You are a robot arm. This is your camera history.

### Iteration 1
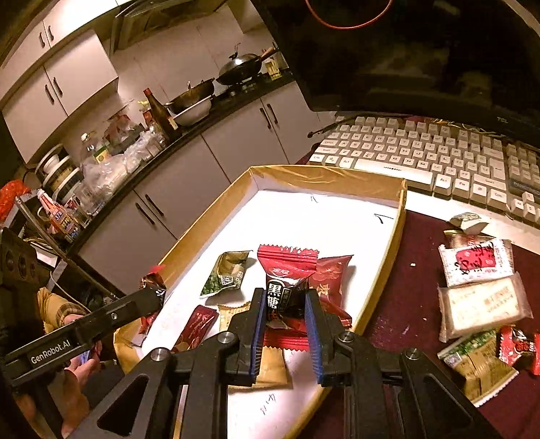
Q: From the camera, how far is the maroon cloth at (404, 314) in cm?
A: 14.7

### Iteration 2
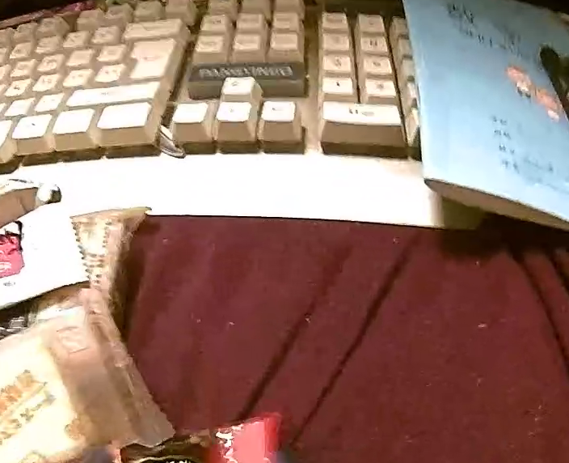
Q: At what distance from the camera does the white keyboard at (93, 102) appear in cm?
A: 22.3
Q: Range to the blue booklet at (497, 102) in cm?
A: 19.7
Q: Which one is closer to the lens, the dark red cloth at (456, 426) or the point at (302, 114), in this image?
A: dark red cloth at (456, 426)
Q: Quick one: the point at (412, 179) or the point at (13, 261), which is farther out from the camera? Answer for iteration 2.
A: point at (412, 179)

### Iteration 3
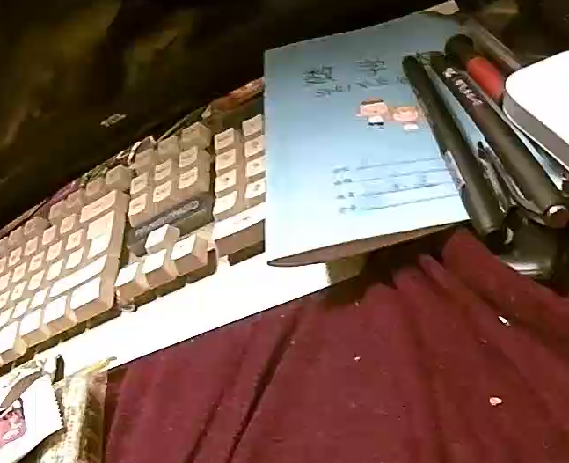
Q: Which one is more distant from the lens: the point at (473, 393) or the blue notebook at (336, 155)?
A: blue notebook at (336, 155)
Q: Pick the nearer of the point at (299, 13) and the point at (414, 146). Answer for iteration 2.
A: point at (414, 146)

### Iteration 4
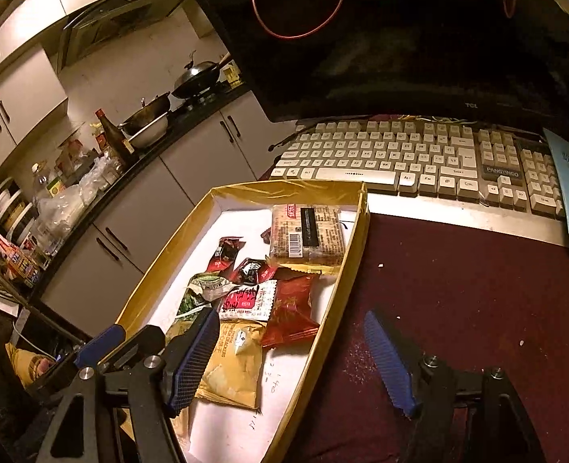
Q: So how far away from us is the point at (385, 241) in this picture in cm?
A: 23.7
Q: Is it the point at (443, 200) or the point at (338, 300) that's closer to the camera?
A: point at (338, 300)
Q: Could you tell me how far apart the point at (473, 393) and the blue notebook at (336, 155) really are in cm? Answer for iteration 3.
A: 12.8
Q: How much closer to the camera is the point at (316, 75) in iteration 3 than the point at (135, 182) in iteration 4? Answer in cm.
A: 56.2
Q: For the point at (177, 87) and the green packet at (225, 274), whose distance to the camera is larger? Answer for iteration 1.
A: point at (177, 87)
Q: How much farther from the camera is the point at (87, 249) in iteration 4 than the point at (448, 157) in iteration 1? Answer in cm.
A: 52.8
